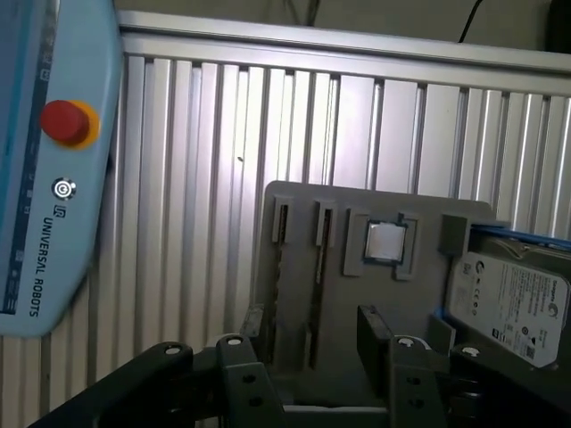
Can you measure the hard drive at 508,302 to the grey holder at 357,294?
117 millimetres
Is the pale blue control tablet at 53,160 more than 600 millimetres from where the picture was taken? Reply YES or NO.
NO
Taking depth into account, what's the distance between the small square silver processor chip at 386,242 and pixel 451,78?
158 millimetres
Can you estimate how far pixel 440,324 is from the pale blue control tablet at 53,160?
341 millimetres
